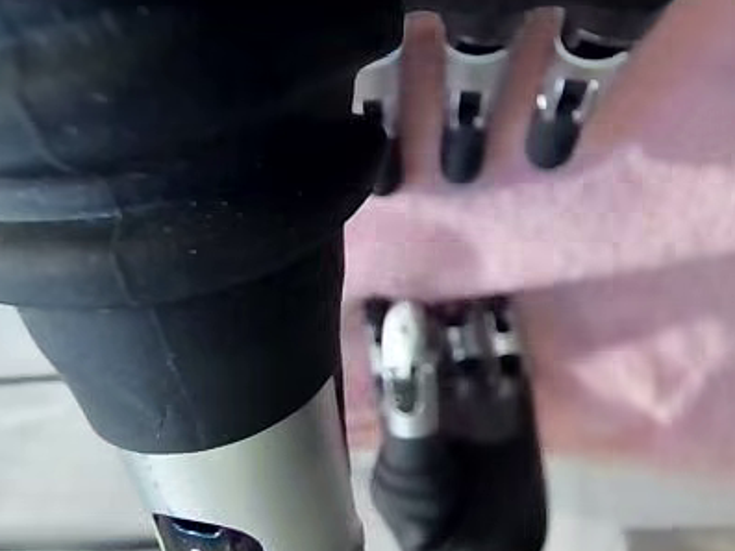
**Estimate the distance between the camera and the spot at pixel (411, 193). (Unit: cm)**
22.8

**For the log: distance between the spot at pixel (498, 357) and the spot at pixel (469, 267) (cm)?**
4.9

**What distance separates the spot at pixel (408, 428) from the camera (cm)?**
25.8

